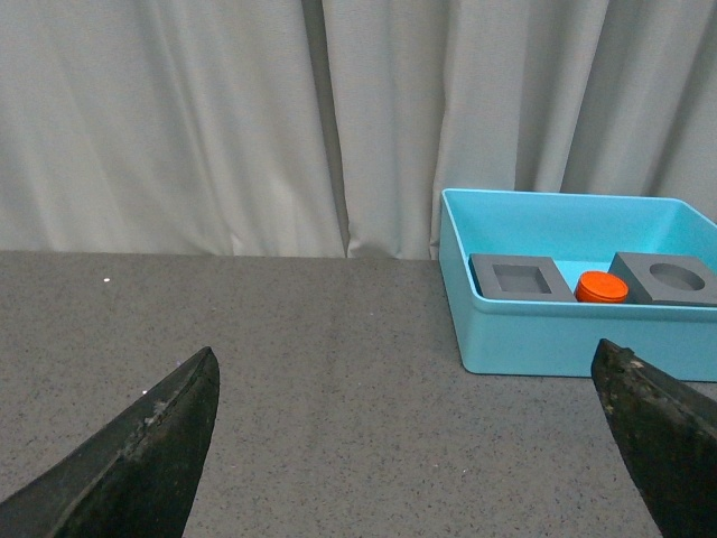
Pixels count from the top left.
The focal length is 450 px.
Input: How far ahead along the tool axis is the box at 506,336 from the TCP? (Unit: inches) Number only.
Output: 10.0
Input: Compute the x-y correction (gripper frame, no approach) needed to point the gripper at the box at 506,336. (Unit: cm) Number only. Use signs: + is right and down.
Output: [+12.9, +19.1]
